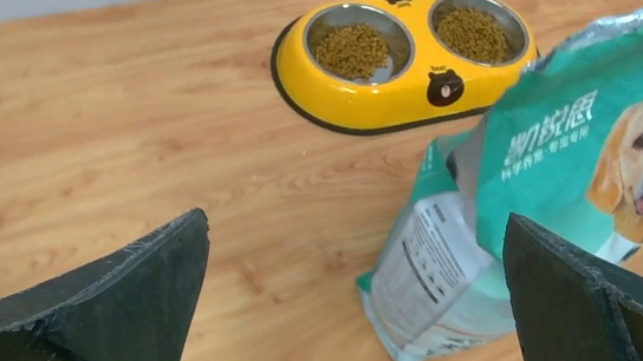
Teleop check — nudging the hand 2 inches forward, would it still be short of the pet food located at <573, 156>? yes
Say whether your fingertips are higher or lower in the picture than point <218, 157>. lower
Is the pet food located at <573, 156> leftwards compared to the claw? no
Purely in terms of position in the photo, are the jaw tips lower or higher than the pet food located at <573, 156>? lower
